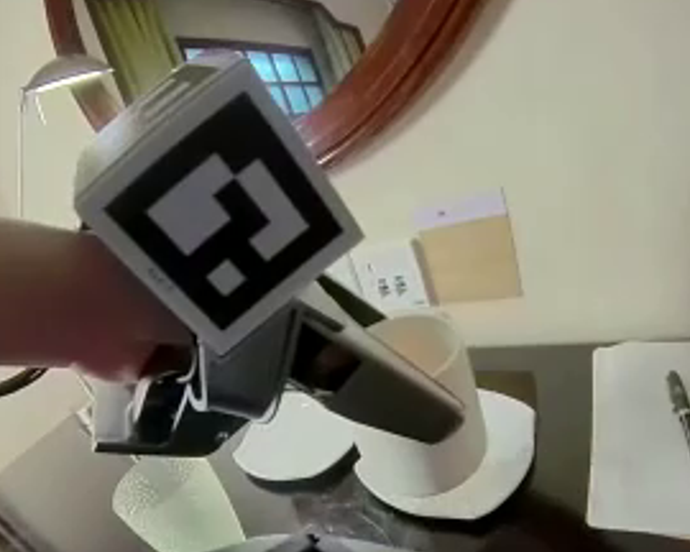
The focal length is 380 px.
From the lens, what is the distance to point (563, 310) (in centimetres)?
39.1

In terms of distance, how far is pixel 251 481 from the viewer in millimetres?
341

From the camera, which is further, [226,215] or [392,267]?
[392,267]

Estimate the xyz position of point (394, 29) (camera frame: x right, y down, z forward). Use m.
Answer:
(0.050, -0.238, 0.348)

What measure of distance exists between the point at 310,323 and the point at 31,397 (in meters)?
1.385

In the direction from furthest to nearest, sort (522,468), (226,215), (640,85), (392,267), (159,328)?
(392,267)
(640,85)
(522,468)
(159,328)
(226,215)

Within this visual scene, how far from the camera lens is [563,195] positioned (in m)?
0.354

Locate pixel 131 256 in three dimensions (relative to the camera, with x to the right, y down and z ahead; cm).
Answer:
(-6.0, -0.7, 10.0)

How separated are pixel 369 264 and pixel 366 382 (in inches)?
13.60

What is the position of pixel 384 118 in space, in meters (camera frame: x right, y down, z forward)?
(0.041, -0.162, 0.390)

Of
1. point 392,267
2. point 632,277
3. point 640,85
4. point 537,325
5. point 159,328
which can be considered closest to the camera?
point 159,328

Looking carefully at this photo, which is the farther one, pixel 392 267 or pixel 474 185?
pixel 392 267

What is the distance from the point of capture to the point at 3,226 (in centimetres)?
10.3

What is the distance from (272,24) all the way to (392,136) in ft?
8.836

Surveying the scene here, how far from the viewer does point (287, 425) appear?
40.1cm

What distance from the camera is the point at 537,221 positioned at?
375 mm

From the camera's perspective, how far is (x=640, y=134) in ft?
0.978

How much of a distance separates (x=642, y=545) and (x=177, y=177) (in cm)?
30.5

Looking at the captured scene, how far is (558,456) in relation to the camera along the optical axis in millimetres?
260

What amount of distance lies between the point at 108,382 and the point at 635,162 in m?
0.432

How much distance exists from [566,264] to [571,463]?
0.676 ft

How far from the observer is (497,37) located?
0.328 metres

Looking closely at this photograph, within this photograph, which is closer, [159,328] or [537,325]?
[159,328]
